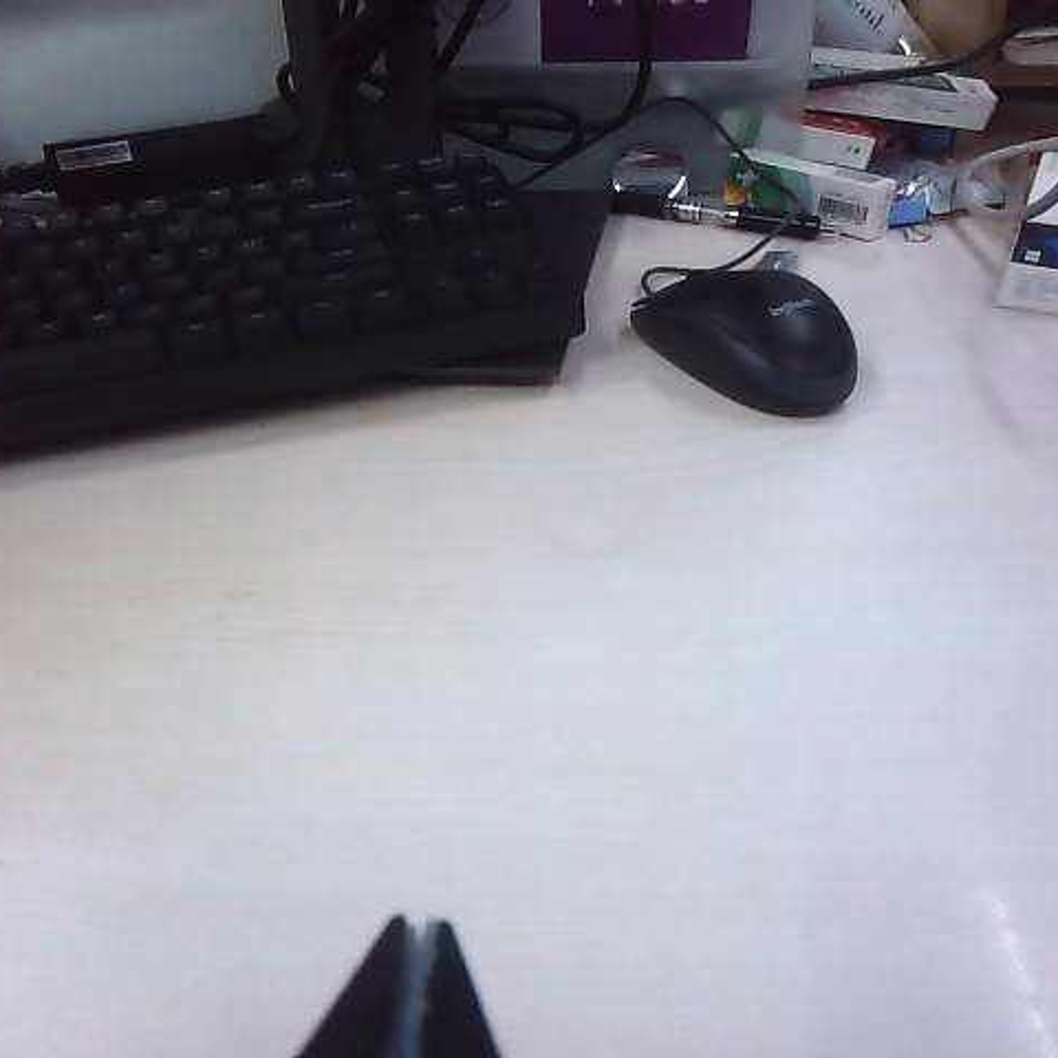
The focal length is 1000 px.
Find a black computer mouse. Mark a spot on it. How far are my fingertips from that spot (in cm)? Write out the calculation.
Where the fingertips would meet: pixel (419, 932), depth ≈ 9.5 cm
Black computer mouse: pixel (746, 340), depth ≈ 38.9 cm
Ahead = object depth - fingertip depth = 38.9 - 9.5 = 29.4 cm
Right of the fingertips ≈ 9.8 cm
Down from the fingertips ≈ -11.2 cm
Distance = √(ahead² + right² + down²) = √(29.4² + 9.8² + (-11.2)²) = 33.0 cm
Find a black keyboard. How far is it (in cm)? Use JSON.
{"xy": [170, 289], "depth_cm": 40.4}
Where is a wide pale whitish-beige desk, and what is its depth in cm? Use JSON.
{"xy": [521, 686], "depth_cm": 28.6}
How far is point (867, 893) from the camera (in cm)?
23.0
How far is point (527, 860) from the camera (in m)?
0.241
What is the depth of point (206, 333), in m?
0.381
